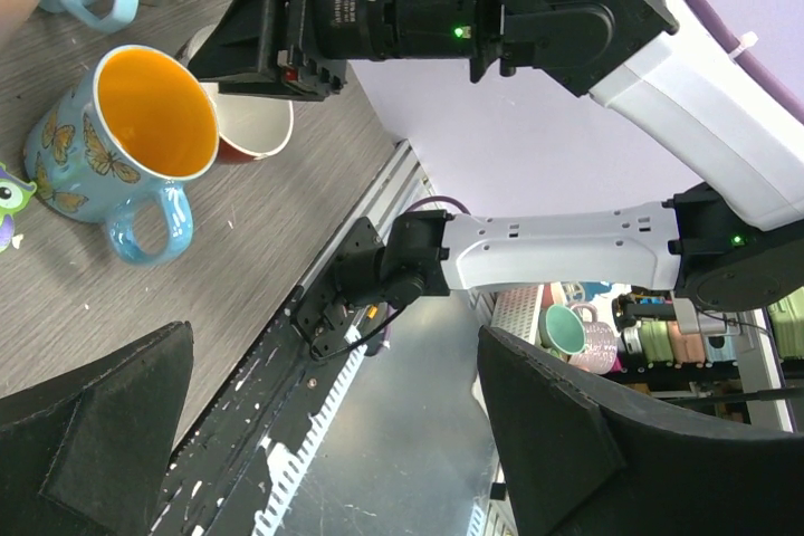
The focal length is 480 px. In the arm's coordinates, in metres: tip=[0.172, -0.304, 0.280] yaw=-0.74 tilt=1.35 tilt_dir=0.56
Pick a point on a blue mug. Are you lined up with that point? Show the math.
Blue mug: pixel (145, 106)
Going straight down, the gripper lands at: (25, 390)
Offset right in the image ≈ 0.011 m
Offset up in the image ≈ 0.187 m
Image right, in the arm's axes = (cos(yaw), sin(yaw)) = (cos(-0.74), sin(-0.74)) = (0.738, -0.674)
Image up, in the arm's axes = (-sin(yaw), cos(yaw)) = (0.674, 0.738)
Move = offset right × image right + offset up × image up = 0.011 × (0.738, -0.674) + 0.187 × (0.674, 0.738) = (0.134, 0.131) m
New position = tip + move = (0.172, -0.304) + (0.134, 0.131) = (0.306, -0.173) m
Length of the move = √(0.134² + 0.131²) = 0.187 m
Lined up (within 0.02 m)? 0.187 ≥ 0.02, so no
